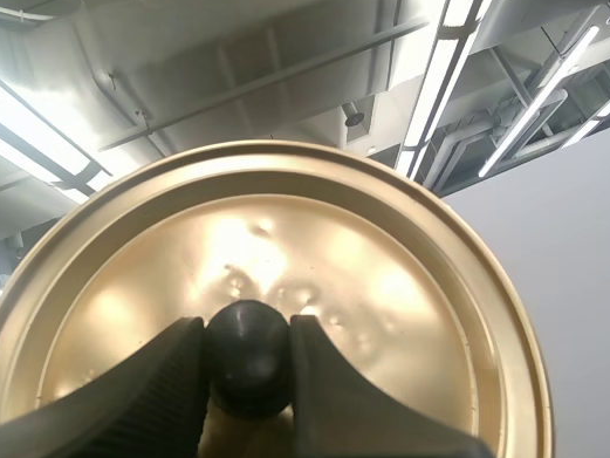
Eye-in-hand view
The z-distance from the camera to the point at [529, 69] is 3.28 metres.
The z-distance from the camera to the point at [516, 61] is 3.16 metres.
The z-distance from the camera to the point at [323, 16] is 1.90 metres.
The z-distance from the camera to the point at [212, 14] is 1.74 metres.
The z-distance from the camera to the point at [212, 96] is 2.16 metres.
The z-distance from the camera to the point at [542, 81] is 3.19 metres.
